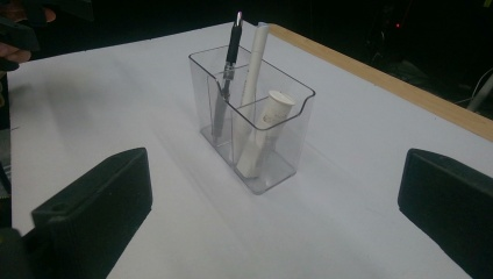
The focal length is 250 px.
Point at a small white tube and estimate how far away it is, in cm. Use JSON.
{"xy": [262, 138], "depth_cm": 20.3}
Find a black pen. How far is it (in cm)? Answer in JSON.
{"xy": [235, 42], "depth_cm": 27.6}
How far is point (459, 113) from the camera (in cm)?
39.7
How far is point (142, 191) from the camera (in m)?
0.081
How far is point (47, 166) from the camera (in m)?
0.275
